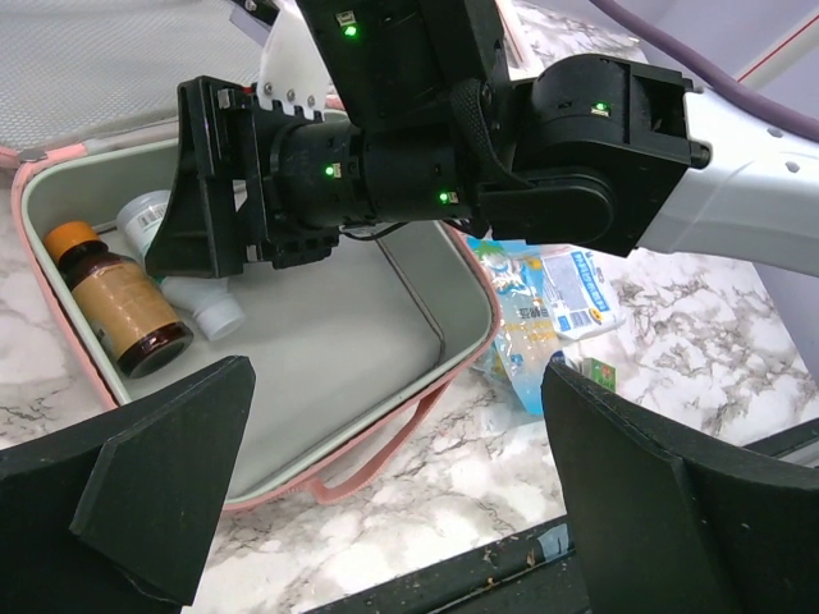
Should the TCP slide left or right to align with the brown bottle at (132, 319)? Looks like left.
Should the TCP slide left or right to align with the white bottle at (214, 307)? Looks like left.
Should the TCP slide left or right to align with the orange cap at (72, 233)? Looks like left.
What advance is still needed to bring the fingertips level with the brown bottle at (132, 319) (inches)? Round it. About 4 in along the axis.
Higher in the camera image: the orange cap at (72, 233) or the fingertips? In the camera image, the orange cap at (72, 233) appears higher than the fingertips.
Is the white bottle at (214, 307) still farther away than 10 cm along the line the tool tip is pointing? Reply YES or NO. YES
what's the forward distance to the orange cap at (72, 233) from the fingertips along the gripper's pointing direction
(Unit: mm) 149 mm forward.
